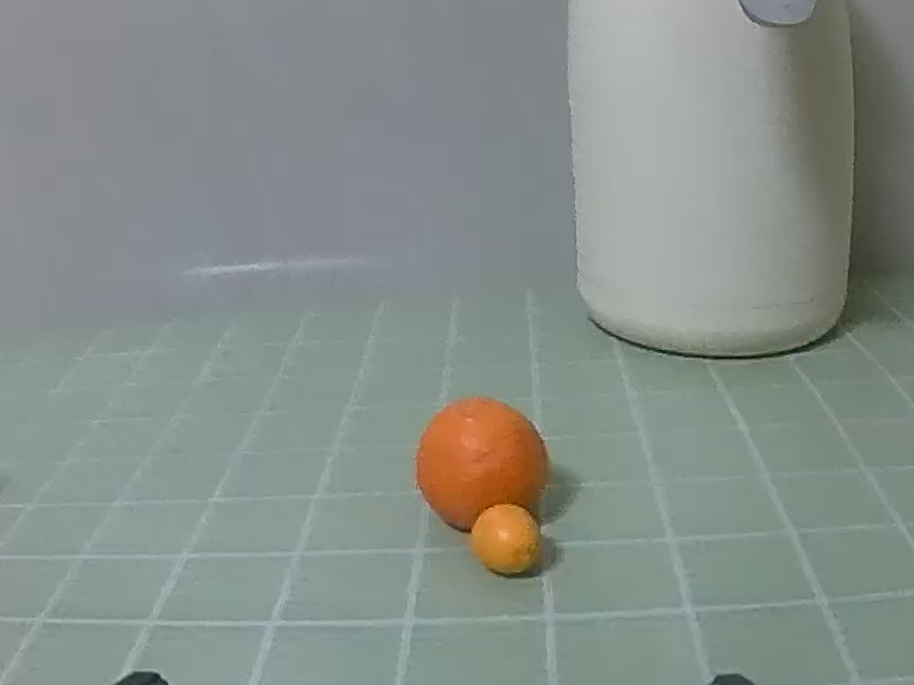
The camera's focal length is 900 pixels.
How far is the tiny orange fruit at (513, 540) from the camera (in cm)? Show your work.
Physical size ~ 2.1 cm
Edges: (469, 540), (543, 540)
Apparent size = 543 - 469 = 74 px
Depth = focal length * physical size / apparent size = 900 * 2.1 / 74 = 25.5 cm
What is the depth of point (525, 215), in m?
0.48
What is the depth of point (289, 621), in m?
0.24
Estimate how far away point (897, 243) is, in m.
0.47
